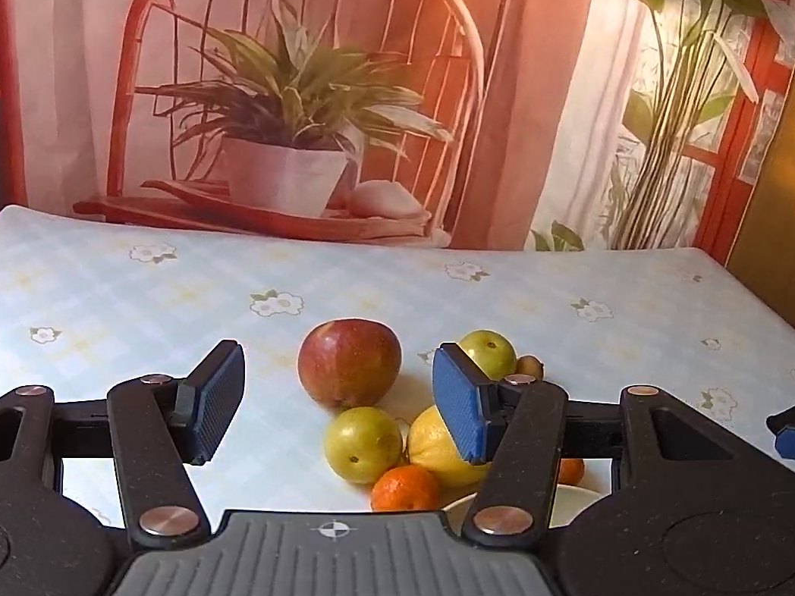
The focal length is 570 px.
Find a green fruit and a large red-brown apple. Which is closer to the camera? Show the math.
Green fruit: at (361, 443), depth ~ 30.5 cm
Large red-brown apple: at (348, 362), depth ~ 35.3 cm
Compare the depths: 30.5 < 35.3
Answer: green fruit
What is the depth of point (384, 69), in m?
0.597
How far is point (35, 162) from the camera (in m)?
0.613
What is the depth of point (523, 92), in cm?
62.6
